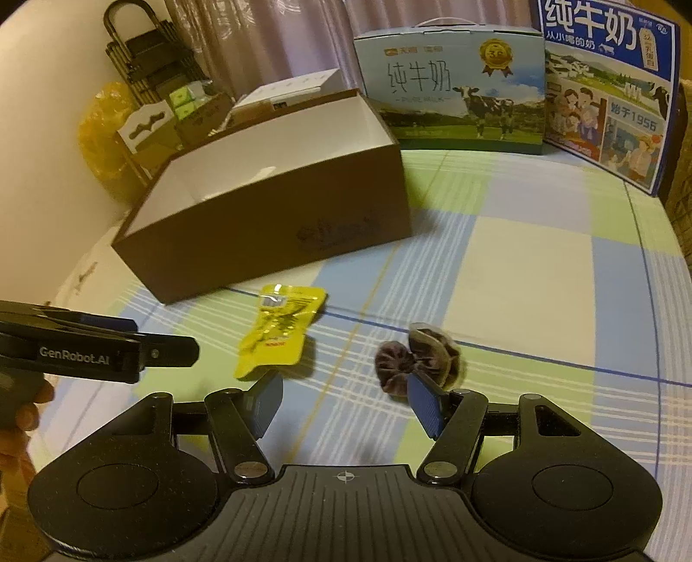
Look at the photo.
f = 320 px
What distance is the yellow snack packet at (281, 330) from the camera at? Approx. 29.9 cm
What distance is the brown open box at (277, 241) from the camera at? Approx. 34.0 cm
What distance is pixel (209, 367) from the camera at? Approx. 31.2 cm
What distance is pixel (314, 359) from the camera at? Approx. 29.0 cm
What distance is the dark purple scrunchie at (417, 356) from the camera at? Approx. 23.6 cm
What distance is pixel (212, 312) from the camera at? Approx. 36.3 cm
